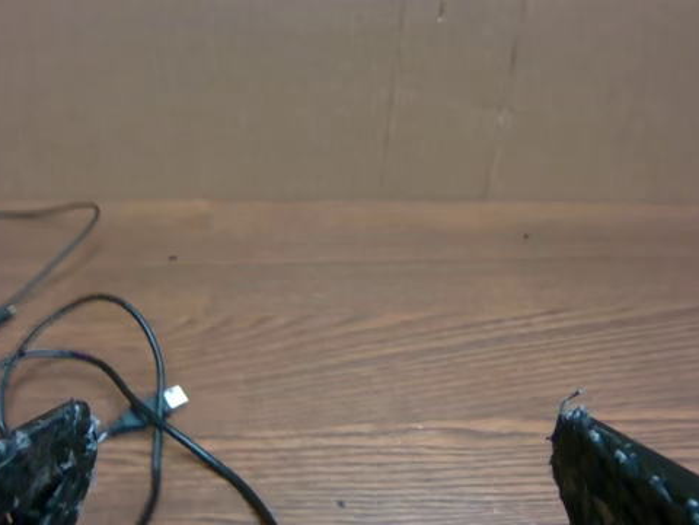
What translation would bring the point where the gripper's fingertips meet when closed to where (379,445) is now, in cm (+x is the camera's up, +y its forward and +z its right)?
(-8.0, 19.9, 2.3)

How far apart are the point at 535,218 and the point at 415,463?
1.401ft

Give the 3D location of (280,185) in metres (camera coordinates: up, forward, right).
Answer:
(0.099, 0.610, -0.090)

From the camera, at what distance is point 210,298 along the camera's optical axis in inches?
16.34

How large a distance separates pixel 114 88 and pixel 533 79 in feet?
1.648

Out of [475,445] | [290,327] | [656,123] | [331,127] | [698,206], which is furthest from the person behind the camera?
[698,206]

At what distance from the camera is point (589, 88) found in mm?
611

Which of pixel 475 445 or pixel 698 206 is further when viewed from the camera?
pixel 698 206

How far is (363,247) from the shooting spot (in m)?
0.516

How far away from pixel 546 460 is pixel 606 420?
0.063 meters

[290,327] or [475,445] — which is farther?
[290,327]

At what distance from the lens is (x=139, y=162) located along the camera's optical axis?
568 mm

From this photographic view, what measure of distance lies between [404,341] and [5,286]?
35.5 cm

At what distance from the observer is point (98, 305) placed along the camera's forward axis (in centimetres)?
39.5

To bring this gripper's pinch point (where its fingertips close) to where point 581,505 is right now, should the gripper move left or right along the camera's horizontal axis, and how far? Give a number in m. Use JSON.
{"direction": "right", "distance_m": 0.047}

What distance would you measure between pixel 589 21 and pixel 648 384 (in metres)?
0.439

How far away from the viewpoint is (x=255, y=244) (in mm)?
506

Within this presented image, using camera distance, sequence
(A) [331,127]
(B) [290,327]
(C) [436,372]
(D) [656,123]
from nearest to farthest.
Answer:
(C) [436,372] → (B) [290,327] → (A) [331,127] → (D) [656,123]

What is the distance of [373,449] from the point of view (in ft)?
0.954

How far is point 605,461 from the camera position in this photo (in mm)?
80

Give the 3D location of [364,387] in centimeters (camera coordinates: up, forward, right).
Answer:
(-8.8, 33.7, 1.1)

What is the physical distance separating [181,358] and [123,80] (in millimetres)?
354

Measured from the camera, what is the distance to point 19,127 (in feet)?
1.736

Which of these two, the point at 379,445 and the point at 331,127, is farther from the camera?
the point at 331,127

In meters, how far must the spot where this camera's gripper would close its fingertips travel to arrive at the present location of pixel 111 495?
0.220

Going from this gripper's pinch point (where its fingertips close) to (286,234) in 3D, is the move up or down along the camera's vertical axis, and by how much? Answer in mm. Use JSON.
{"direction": "up", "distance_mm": 66}

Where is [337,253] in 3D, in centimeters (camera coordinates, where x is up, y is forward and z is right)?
(1.0, 50.2, -1.4)
